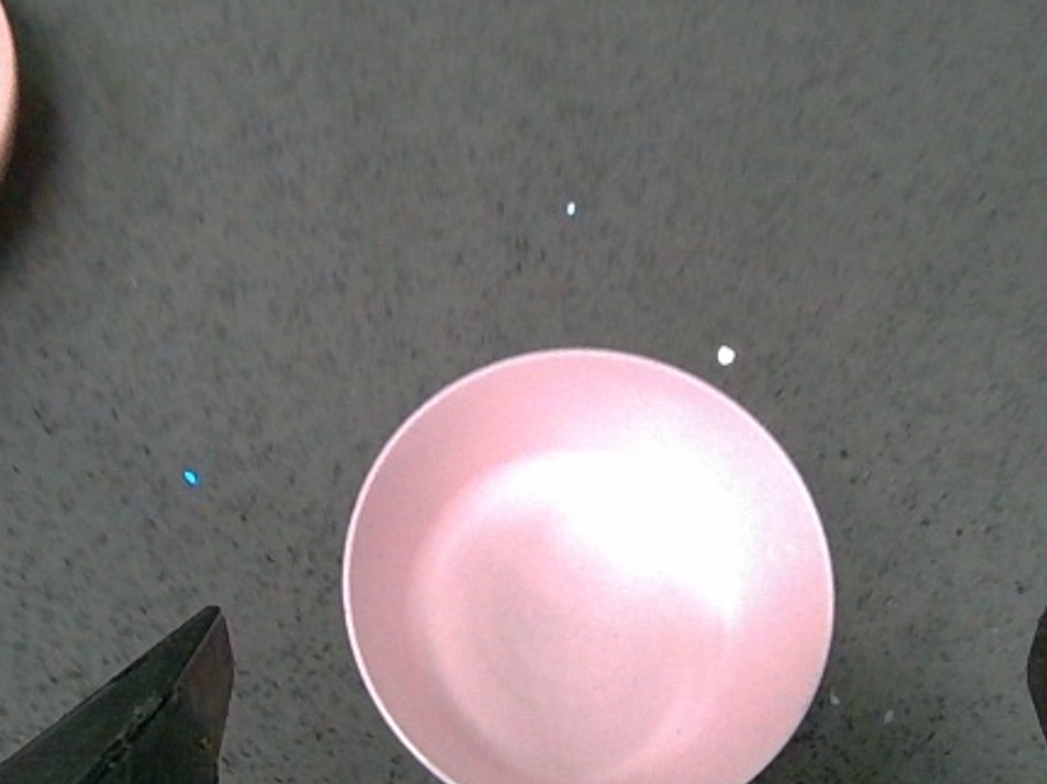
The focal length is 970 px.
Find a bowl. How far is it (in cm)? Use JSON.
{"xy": [588, 575], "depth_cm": 27.7}
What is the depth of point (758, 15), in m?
0.372
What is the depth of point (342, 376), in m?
0.299
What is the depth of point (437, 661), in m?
0.261
